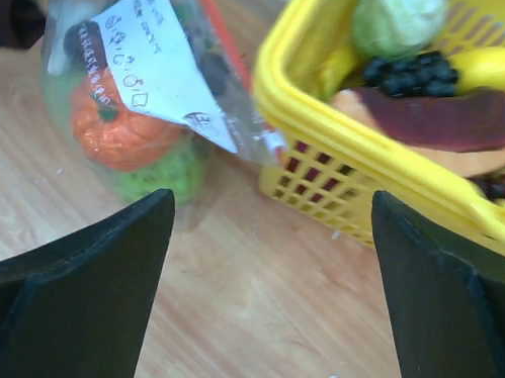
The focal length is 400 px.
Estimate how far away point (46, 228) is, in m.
0.35
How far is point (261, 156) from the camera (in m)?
0.24
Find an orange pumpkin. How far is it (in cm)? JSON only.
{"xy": [125, 140], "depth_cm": 27.0}
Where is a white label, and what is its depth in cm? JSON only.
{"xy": [162, 85], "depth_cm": 24.9}
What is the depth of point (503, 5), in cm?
40.7
